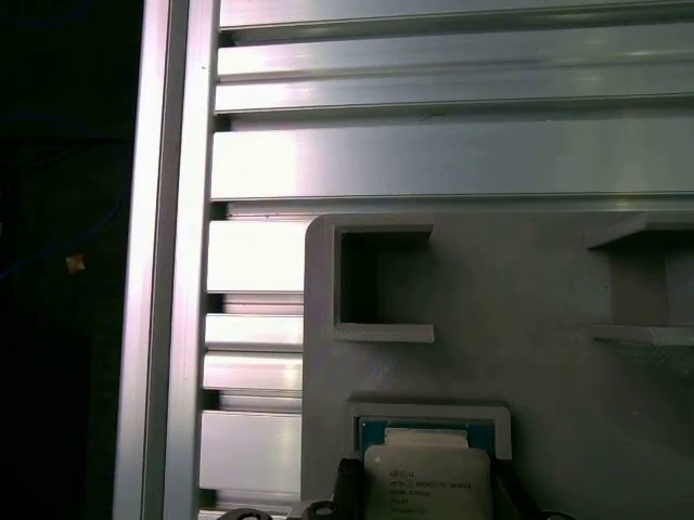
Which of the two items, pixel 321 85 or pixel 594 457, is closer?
pixel 594 457

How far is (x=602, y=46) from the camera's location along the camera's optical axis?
0.171 metres

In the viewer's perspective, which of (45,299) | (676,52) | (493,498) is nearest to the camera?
(493,498)

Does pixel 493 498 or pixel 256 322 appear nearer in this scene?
pixel 493 498

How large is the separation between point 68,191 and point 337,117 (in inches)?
46.34

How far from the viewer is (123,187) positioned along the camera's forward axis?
109.6 centimetres

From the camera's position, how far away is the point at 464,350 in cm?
15.2

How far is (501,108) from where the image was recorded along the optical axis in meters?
0.173

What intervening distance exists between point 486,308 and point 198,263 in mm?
115

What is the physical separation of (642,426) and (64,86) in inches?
55.92

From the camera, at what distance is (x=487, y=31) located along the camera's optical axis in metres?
0.174

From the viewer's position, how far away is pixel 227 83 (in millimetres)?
180

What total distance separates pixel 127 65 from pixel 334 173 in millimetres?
1219

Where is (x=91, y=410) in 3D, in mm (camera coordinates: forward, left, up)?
(1055, 631, -357)

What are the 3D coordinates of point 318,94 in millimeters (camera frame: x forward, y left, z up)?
(178, 11, 71)

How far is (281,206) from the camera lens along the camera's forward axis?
0.587 ft

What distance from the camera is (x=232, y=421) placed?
17.4 centimetres

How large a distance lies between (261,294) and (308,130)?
71mm

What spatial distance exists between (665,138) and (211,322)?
7.75 inches

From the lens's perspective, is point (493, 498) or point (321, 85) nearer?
point (493, 498)

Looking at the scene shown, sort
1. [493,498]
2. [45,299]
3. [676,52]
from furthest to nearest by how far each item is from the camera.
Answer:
[45,299], [676,52], [493,498]

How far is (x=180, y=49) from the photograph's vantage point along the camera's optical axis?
181 mm

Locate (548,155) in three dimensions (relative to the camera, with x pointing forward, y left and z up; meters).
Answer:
(0.171, -0.081, 0.045)
